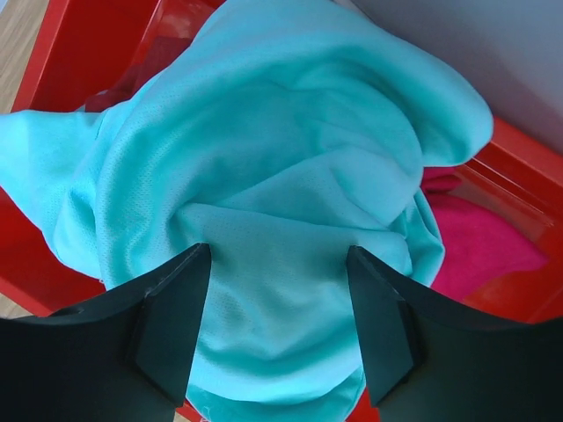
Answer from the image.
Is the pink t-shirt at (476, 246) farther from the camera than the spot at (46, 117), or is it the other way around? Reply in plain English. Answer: Seen from the camera, of the pink t-shirt at (476, 246) and the spot at (46, 117) the further one is the pink t-shirt at (476, 246).
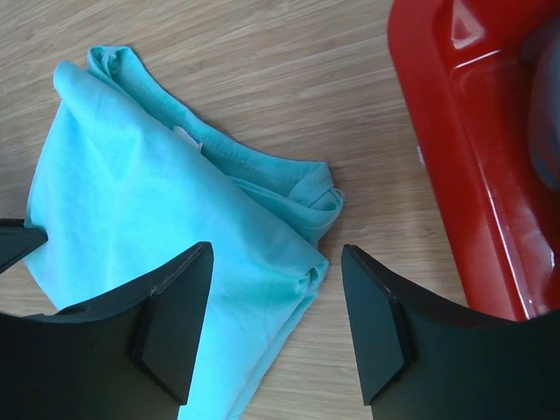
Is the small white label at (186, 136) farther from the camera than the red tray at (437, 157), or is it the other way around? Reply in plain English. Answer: Seen from the camera, of the small white label at (186, 136) and the red tray at (437, 157) the further one is the small white label.
